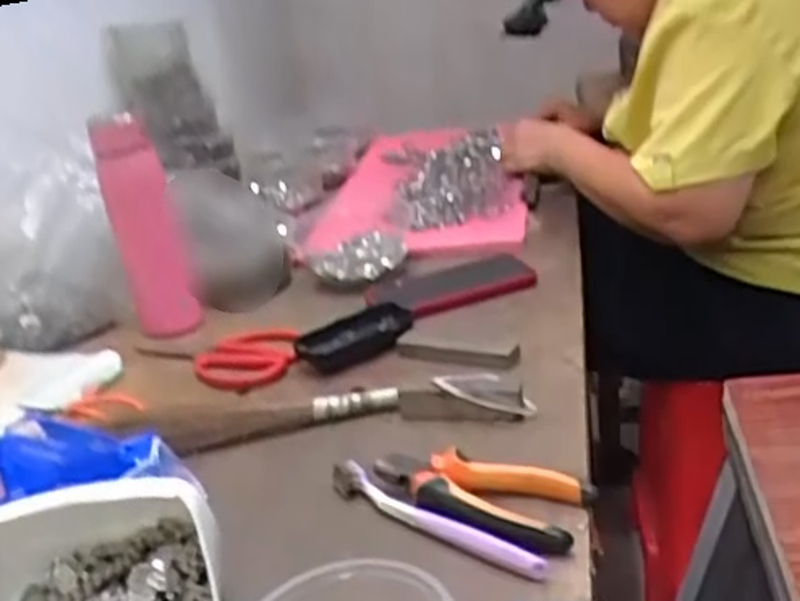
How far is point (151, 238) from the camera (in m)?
0.896
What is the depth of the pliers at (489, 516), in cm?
59.3
